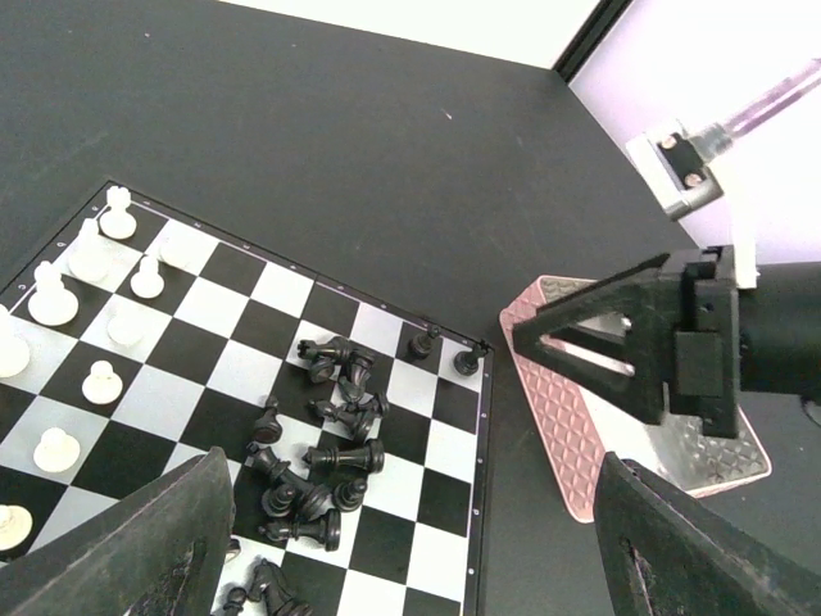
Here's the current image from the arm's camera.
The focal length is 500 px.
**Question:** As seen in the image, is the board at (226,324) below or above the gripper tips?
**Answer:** Above

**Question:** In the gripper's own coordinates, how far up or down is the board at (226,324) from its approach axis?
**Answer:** 0.057 metres down

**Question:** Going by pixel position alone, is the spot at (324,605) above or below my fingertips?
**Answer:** Below

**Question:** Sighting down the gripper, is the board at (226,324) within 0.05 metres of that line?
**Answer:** No

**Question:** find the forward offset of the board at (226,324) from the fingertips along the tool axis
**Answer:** Approximately 0.177 metres

